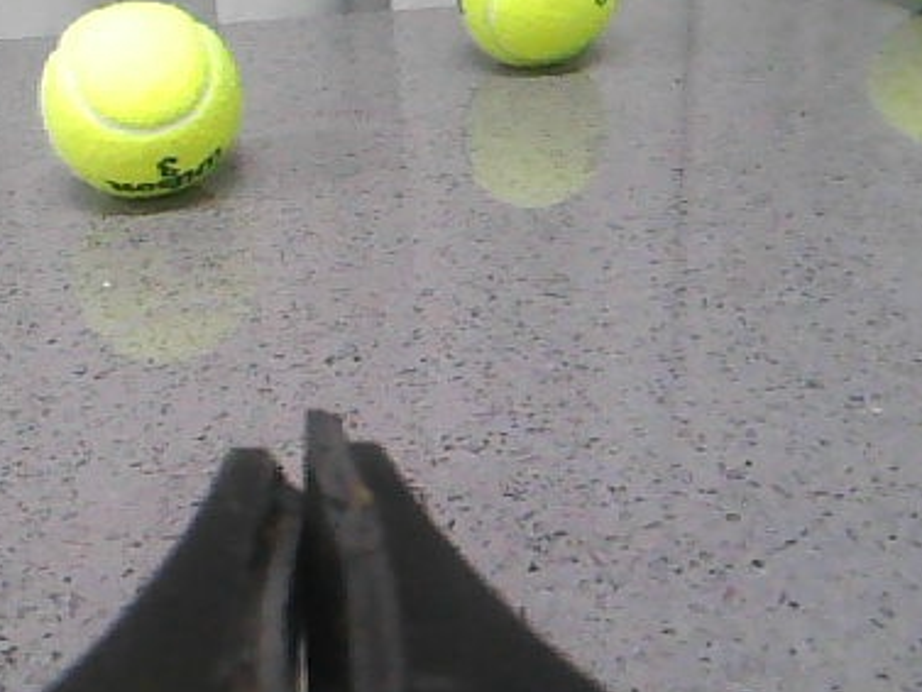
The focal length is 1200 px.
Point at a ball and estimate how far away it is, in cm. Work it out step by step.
Position in the image: (140, 84)
Edges: (40, 99), (240, 99)
Size in the image = 240 - 40 = 200 px
Real size ≈ 6.7 cm
Depth = focal length * real size / size in the image = 1200 * 6.7 / 200 = 40.2 cm
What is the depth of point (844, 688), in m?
0.195
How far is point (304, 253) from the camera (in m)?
0.369
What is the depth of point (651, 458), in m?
0.256
